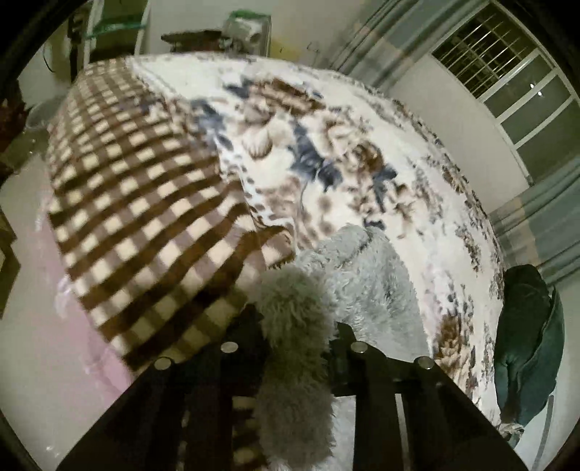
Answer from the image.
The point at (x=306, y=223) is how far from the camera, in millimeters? About 259 millimeters from the camera.
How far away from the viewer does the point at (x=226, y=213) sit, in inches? 8.4 inches from the camera.
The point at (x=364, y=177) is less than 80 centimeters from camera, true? Yep.
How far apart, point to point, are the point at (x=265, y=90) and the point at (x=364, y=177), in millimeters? My estimate is 255 millimeters.
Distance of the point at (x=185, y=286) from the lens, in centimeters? That's 16.7 centimeters.
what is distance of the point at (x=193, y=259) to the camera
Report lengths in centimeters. Approximately 17.9 centimeters.
